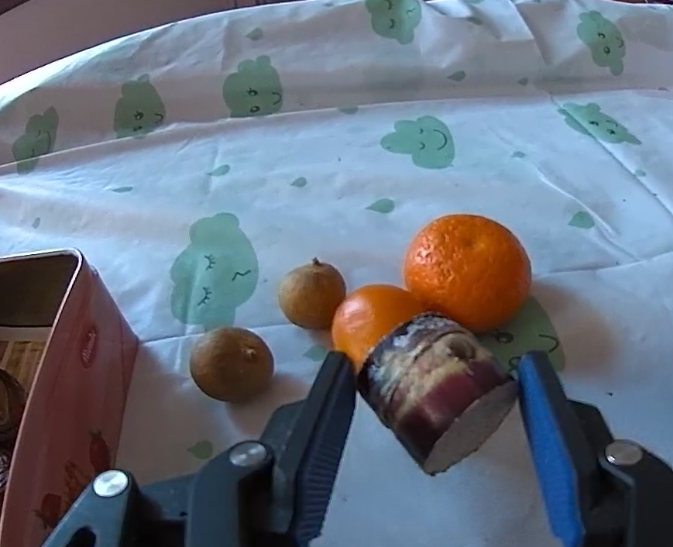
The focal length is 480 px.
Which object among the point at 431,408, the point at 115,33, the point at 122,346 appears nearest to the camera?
the point at 431,408

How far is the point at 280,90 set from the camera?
12.44 inches

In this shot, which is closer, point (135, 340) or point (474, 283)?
point (474, 283)

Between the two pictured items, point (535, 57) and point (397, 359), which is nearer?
point (397, 359)

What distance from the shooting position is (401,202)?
232 millimetres

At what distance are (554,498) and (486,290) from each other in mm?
88

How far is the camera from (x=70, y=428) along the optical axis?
0.421ft

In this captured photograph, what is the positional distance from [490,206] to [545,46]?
0.189m

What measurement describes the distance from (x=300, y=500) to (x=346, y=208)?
173mm

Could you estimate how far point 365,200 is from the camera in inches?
9.32

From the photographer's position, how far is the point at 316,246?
8.44 inches

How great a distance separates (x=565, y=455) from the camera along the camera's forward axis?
7.2 cm

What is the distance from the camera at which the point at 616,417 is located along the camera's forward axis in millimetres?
134

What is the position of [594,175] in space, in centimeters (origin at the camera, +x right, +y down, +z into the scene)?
(14.1, -5.4, 22.9)

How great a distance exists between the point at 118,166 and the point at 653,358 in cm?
31.7

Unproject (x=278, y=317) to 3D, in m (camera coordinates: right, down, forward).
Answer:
(-0.023, 0.017, 0.188)

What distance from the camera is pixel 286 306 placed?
17.4cm

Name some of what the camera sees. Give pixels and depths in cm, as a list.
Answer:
- smaller smooth orange (371, 314): 14.8 cm
- pink metal tin box (86, 334): 14.9 cm
- big round desk (527, 147): 25.7 cm
